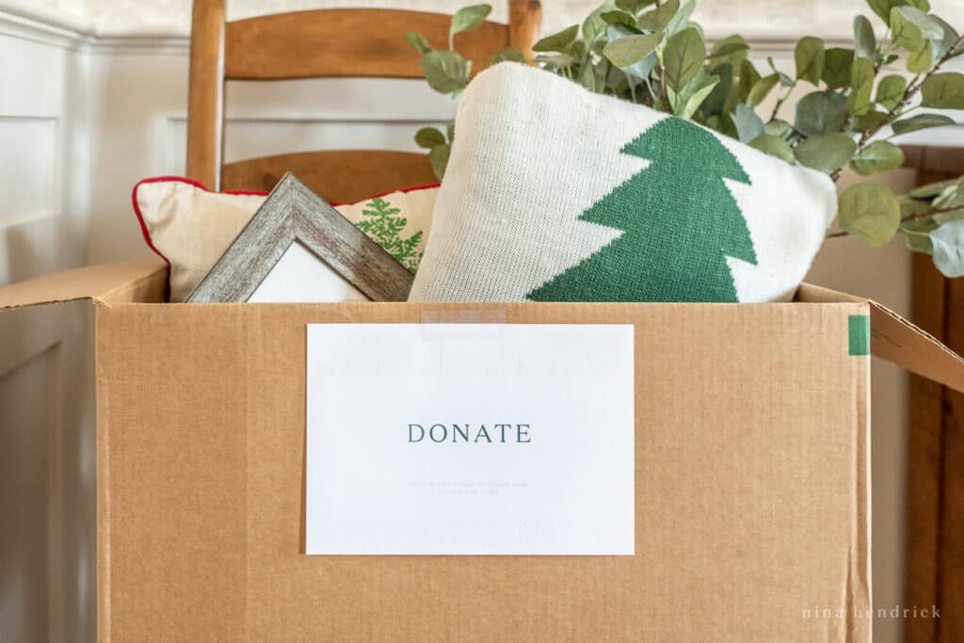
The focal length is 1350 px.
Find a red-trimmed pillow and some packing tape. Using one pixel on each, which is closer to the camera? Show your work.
Red-trimmed pillow: pixel (225, 214), depth ≈ 139.7 cm
Packing tape: pixel (464, 316), depth ≈ 109.7 cm
Depths: 109.7 < 139.7
Closer to the camera: packing tape
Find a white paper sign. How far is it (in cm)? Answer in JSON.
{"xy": [471, 440], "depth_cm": 110.2}
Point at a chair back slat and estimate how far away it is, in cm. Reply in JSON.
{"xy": [346, 43], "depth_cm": 177.2}
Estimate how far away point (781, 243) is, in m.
1.252
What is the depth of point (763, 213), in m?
1.244
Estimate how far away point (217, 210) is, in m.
1.399
